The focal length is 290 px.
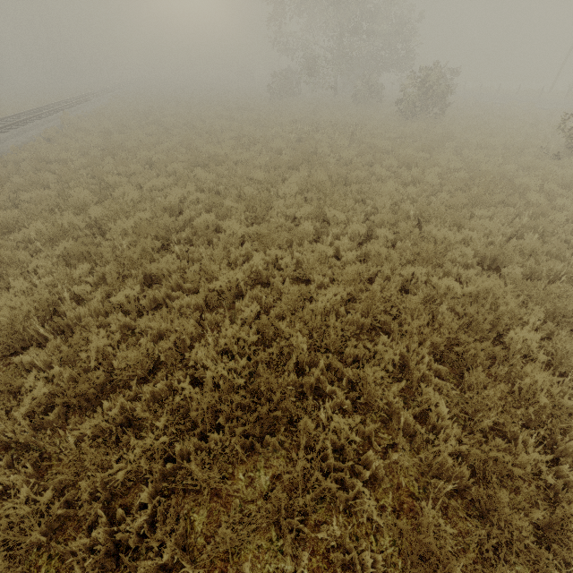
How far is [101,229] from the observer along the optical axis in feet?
25.3

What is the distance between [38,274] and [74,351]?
2.24 meters

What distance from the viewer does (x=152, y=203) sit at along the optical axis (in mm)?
8453

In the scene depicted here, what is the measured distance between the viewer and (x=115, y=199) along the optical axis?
344 inches

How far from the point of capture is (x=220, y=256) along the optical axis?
5.76m

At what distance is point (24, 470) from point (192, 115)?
23.4 meters

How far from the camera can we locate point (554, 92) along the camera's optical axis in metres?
31.2

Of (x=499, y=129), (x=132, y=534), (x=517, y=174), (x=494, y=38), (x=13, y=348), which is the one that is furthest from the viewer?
(x=494, y=38)

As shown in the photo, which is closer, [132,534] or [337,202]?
[132,534]

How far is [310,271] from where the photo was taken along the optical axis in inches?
224

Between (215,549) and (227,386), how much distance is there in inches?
57.7

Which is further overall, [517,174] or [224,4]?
[224,4]

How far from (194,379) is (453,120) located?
2105 centimetres

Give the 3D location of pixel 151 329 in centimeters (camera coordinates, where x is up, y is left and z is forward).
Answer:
(-70, 216, 459)

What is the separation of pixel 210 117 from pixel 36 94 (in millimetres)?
29582

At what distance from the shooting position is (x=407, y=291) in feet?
18.3

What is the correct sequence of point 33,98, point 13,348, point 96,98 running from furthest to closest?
point 33,98
point 96,98
point 13,348

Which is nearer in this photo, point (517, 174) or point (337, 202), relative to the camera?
point (337, 202)

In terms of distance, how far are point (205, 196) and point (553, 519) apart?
29.3 feet

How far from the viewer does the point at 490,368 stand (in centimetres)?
417

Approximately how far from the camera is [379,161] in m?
11.5

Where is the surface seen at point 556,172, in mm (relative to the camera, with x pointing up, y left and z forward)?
(3997, -9451, 10031)

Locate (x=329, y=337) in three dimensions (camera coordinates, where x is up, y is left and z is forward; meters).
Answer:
(-0.77, -0.65, 4.28)
